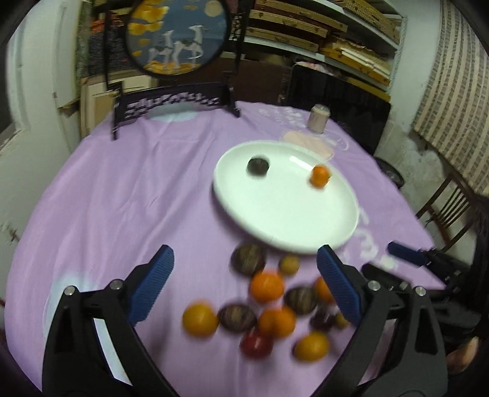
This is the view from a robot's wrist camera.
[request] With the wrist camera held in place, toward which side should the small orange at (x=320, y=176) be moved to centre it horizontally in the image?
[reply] left
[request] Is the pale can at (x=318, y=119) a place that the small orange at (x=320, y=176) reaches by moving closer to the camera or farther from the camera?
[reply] farther
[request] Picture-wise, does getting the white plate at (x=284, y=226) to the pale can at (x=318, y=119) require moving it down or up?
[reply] up
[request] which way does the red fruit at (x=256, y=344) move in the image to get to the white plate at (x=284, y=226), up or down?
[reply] up
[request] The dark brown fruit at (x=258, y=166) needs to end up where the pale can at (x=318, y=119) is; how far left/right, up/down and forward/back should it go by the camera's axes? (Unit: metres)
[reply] 0.217 to the right, 0.197 up, 0.220 forward
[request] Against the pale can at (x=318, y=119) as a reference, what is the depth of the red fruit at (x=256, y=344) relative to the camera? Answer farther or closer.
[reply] closer
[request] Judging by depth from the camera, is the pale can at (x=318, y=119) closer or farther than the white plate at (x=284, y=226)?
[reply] farther
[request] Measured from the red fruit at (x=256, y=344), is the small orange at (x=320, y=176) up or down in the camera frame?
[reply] up
